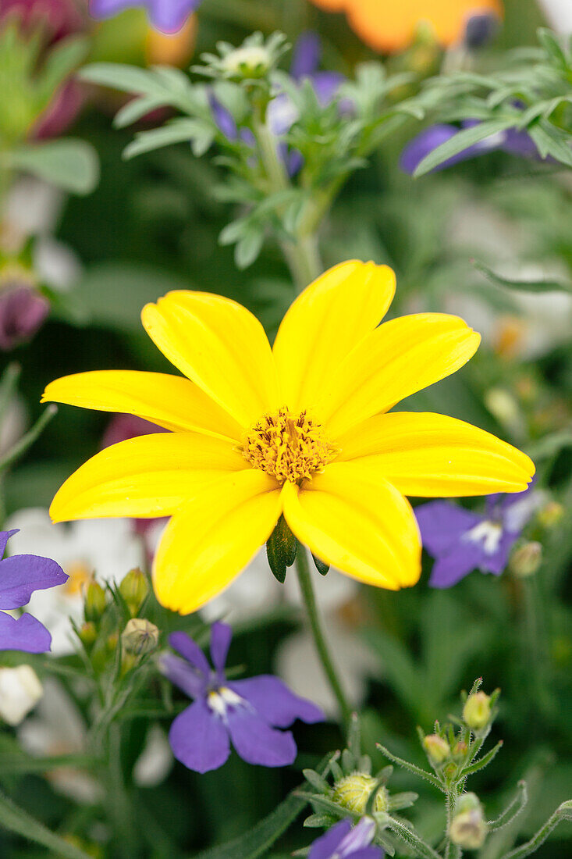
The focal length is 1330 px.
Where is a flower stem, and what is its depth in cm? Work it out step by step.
Pixel: (319, 633)
Opposite edges: (299, 546), (347, 724)
Span in the image = sqrt((347 - 299)^2 + (724 - 546)^2) = 184 px
Real span: about 1.9 cm
Depth = focal length * real span / span in the image = 1330 * 1.9 / 184 = 13.7 cm
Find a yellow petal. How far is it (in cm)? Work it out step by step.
Pixel: (435, 456)
Opposite edges: (339, 439), (532, 473)
Span in the image = sqrt((532 - 339)^2 + (473 - 439)^2) = 196 px
Real span: about 1.8 cm
Depth = focal length * real span / span in the image = 1330 * 1.8 / 196 = 12.2 cm
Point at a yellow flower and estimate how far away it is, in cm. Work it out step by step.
Pixel: (287, 433)
Opposite edges: (63, 484), (527, 457)
Span in the image = sqrt((527 - 63)^2 + (484 - 457)^2) = 465 px
Real span: about 4.4 cm
Depth = focal length * real span / span in the image = 1330 * 4.4 / 465 = 12.6 cm
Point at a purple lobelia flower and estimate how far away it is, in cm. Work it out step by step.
Pixel: (229, 709)
Opposite edges: (162, 657), (295, 757)
Span in the image = sqrt((295 - 162)^2 + (757 - 657)^2) = 166 px
Real span: about 1.7 cm
Depth = focal length * real span / span in the image = 1330 * 1.7 / 166 = 13.6 cm
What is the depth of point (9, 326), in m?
0.17
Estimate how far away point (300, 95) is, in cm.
15.3
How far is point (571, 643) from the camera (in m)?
0.17
